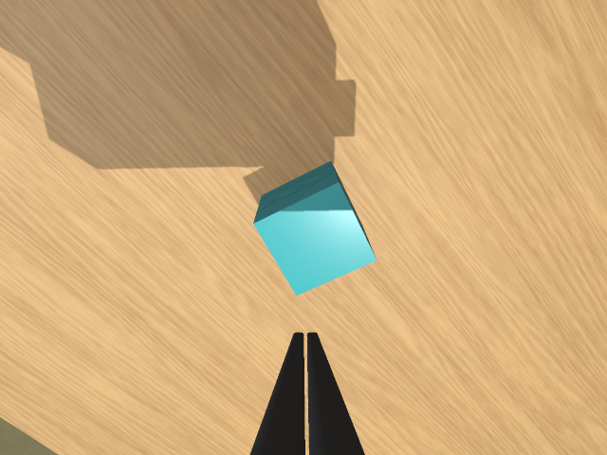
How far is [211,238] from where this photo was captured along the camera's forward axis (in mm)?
237

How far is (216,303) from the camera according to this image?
25.5 cm

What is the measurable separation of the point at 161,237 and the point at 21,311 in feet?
0.364

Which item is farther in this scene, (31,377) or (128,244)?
(31,377)

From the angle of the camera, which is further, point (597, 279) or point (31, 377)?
point (31, 377)

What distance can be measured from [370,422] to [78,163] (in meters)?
0.265

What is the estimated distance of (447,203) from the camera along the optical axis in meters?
0.230

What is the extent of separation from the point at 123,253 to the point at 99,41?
118 millimetres

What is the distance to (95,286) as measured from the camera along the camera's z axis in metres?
0.249

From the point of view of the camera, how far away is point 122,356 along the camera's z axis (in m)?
0.270

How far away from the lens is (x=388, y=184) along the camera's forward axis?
0.226 m

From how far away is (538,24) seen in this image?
0.195 metres

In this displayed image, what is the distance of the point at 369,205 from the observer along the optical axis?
230 mm

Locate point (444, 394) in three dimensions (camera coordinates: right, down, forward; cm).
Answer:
(10.3, 12.2, 28.6)

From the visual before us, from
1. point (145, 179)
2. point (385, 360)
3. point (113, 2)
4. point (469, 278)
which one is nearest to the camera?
point (113, 2)

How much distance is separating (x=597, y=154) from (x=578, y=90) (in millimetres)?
40

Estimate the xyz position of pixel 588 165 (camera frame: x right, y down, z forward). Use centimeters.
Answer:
(16.2, -3.5, 22.3)
